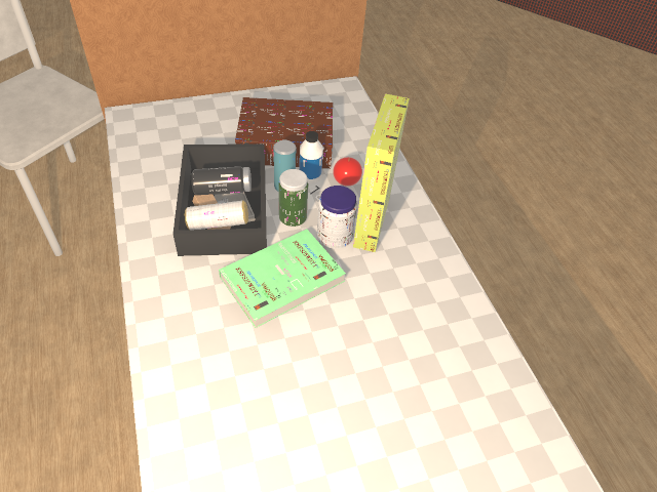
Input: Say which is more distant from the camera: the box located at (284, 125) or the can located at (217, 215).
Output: The box
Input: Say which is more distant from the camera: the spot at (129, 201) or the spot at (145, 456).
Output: The spot at (129, 201)
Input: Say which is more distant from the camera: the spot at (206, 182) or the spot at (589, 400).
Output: The spot at (589, 400)
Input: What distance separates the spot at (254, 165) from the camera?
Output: 4.8 ft
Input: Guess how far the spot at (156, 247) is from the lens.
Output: 4.2 ft
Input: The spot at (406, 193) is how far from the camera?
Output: 4.8 ft
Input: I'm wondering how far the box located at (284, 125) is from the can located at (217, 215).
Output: 1.2 ft
